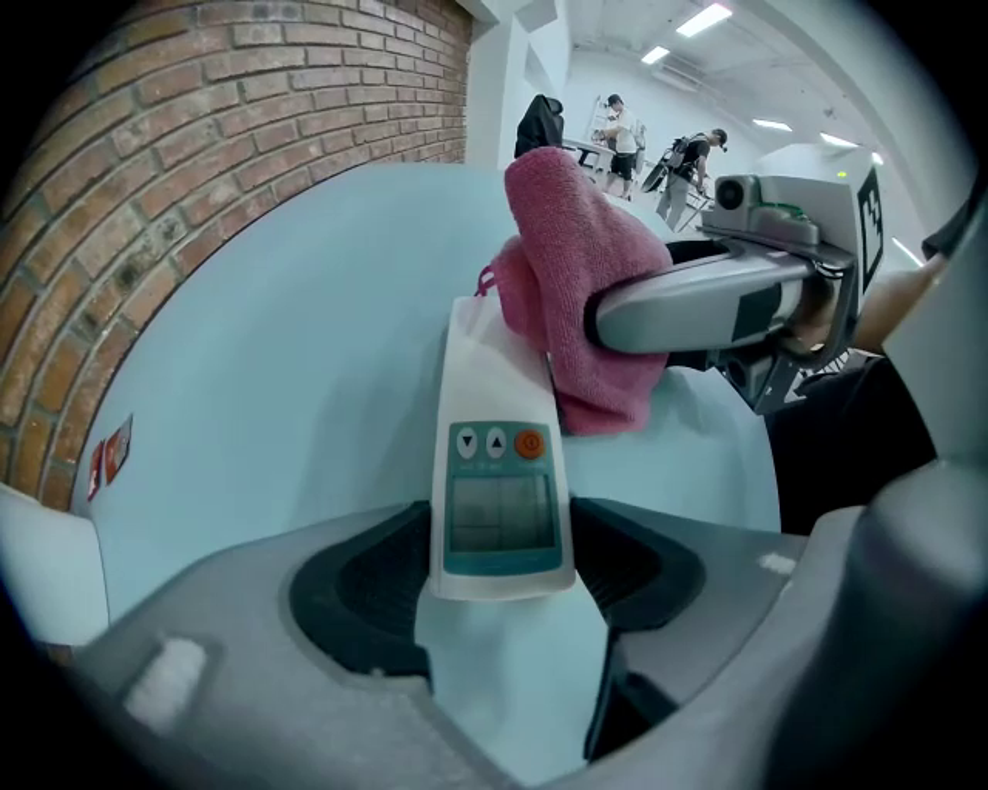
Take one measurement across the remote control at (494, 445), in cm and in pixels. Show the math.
True size ≈ 5.7 cm
Opposite edges: (435, 446), (561, 444)
Size in pixels = √((561 − 435)² + (446 − 444)²) = 126 px
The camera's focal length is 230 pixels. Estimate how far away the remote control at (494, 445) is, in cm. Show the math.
Depth = focal length × true size / size in pixels = 230 × 5.7 / 126 = 10.4 cm
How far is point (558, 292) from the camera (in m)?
0.100
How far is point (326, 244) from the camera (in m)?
0.203
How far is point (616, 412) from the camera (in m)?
0.118
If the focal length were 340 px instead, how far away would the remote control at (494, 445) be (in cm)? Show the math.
Depth = focal length × true size / size in pixels = 340 × 5.7 / 126 = 15.4 cm
